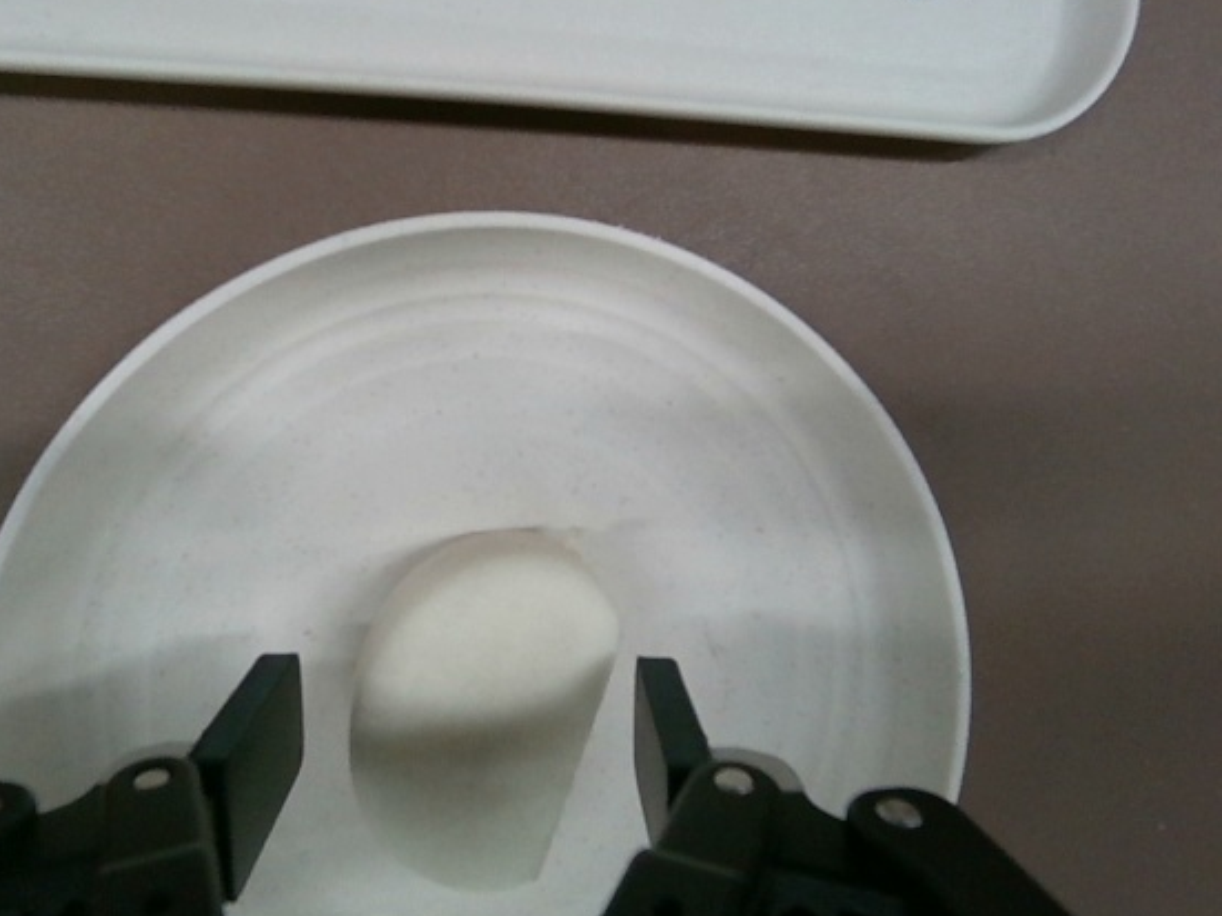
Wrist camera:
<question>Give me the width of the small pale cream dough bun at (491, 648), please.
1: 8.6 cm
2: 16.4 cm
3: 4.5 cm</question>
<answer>3</answer>
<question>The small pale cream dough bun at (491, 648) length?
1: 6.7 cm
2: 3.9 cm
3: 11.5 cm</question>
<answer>1</answer>
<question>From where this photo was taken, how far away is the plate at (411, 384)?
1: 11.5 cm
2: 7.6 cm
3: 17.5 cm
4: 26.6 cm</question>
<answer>3</answer>
